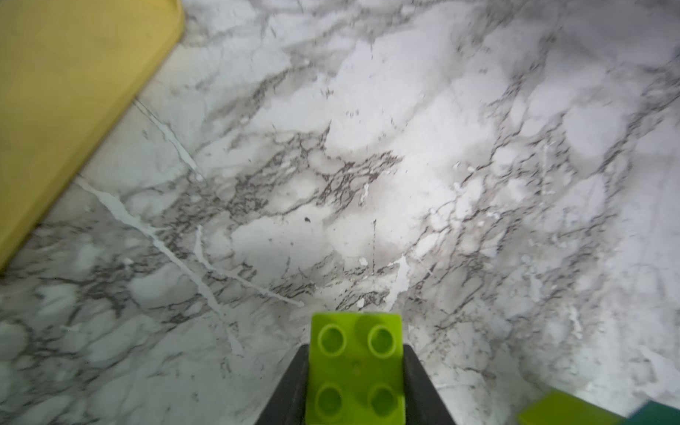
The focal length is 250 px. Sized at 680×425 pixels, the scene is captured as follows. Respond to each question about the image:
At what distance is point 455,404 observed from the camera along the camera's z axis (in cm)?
13.6

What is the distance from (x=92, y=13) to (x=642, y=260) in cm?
41.2

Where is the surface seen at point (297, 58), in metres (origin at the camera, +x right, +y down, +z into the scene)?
(-0.030, -0.106, 0.185)

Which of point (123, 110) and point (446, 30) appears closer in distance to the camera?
point (123, 110)

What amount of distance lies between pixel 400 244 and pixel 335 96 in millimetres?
108

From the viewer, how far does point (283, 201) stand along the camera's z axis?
0.157m

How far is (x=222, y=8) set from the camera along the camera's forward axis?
191 mm

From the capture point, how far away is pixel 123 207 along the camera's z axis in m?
0.149

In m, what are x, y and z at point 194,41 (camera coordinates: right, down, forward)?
(-0.102, -0.113, 0.182)

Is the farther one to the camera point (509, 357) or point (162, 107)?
point (162, 107)

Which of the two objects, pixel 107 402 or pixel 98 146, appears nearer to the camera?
pixel 107 402

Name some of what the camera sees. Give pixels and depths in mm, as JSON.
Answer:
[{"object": "lime brick", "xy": [356, 370], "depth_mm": 77}]

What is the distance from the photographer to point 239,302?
141 millimetres

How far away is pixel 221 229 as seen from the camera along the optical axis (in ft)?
0.493

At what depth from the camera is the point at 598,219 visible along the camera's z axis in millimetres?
172

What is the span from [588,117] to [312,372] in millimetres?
271

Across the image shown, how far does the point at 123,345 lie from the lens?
0.432 ft

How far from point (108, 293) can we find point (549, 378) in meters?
0.255
